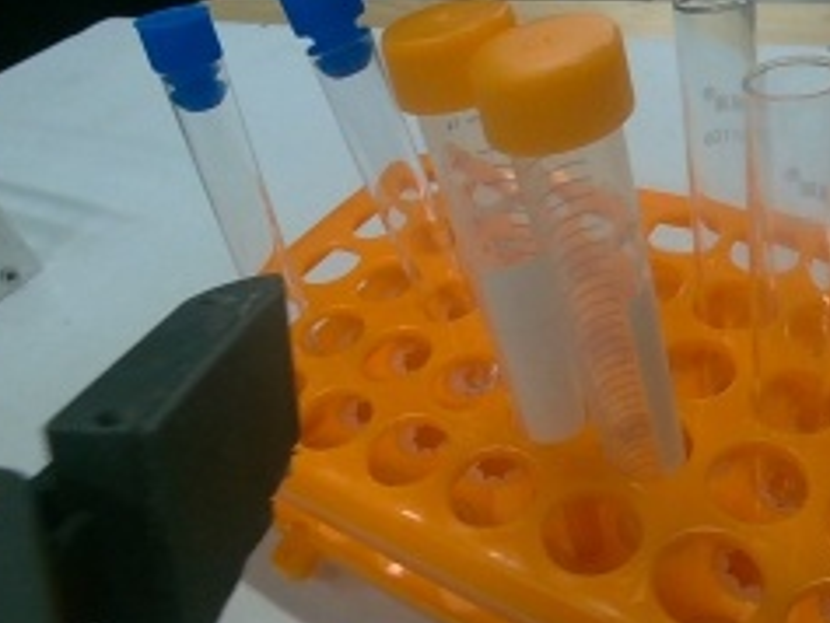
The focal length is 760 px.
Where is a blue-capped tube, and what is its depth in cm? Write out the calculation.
Position in the image: (180, 36)
Edge pixels: (199, 171), (251, 149)
Span in pixels = sqrt((251 - 199)^2 + (171 - 149)^2) = 56 px
Real span: about 1.3 cm
Depth = focal length * real span / span in pixels = 760 * 1.3 / 56 = 17.6 cm
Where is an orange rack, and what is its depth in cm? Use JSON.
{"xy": [730, 596], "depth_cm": 13.0}
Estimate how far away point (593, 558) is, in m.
0.144
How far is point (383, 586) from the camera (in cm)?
17.2
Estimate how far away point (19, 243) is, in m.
0.340
